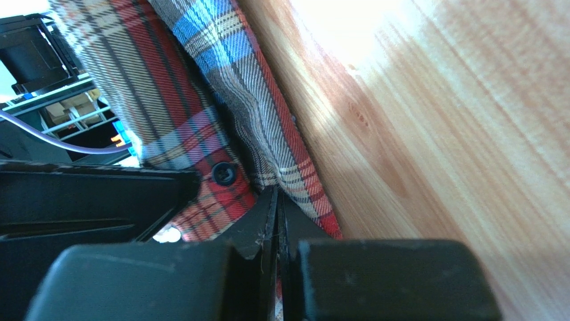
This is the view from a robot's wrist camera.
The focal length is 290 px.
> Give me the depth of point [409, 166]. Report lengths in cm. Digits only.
7.4
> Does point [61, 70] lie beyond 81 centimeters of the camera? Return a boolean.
False
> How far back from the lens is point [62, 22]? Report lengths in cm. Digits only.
11.1
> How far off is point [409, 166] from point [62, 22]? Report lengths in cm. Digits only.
13.6
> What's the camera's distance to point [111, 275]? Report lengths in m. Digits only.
0.032
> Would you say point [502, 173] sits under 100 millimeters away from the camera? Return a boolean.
True
